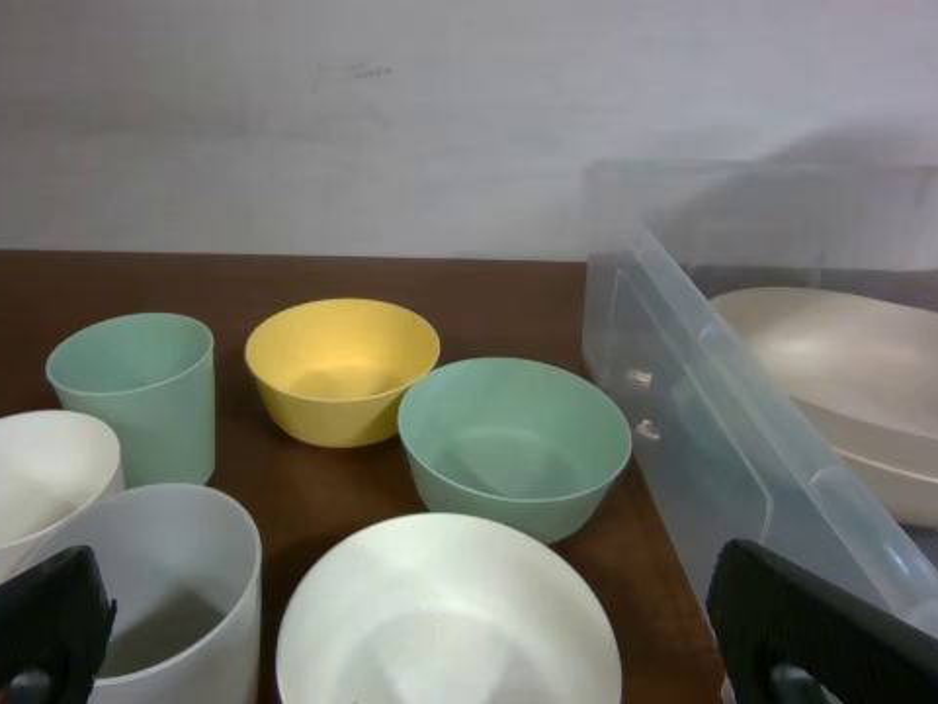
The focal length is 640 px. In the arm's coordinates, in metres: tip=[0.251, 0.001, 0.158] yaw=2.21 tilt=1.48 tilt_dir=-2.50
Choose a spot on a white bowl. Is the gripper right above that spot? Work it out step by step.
White bowl: at (442, 615)
Going straight down, the gripper lands: below the image
Error right in the image ≈ 0.016 m
Error up in the image ≈ 0.113 m
Image right, in the arm's axes = (cos(yaw), sin(yaw)) = (cos(2.21), sin(2.21)) = (-0.597, 0.803)
Image up, in the arm's axes = (-sin(yaw), cos(yaw)) = (-0.803, -0.597)
Move = error right × image right + error up × image up = 0.016 × (-0.597, 0.803) + 0.113 × (-0.803, -0.597) = (-0.100, -0.055) m
Goal = tip + move = (0.251, 0.001) + (-0.100, -0.055) = (0.151, -0.054) m
Distance to move = √((-0.100)² + (-0.055)²) = 0.114 m
Lined up (within 0.02 m)? 0.114 ≥ 0.02, so no
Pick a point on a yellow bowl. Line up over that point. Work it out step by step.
Yellow bowl: at (342, 351)
Going straight down, the gripper lands: below the image
Error right in the image ≈ -0.049 m
Error up in the image ≈ 0.319 m
Image right, in the arm's axes = (cos(yaw), sin(yaw)) = (cos(2.21), sin(2.21)) = (-0.597, 0.803)
Image up, in the arm's axes = (-sin(yaw), cos(yaw)) = (-0.803, -0.597)
Move = error right × image right + error up × image up = -0.049 × (-0.597, 0.803) + 0.319 × (-0.803, -0.597) = (-0.227, -0.230) m
Goal = tip + move = (0.251, 0.001) + (-0.227, -0.230) = (0.024, -0.229) m
Distance to move = √((-0.227)² + (-0.230)²) = 0.323 m
Already lined up (within 0.02 m)? 0.323 ≥ 0.02, so no
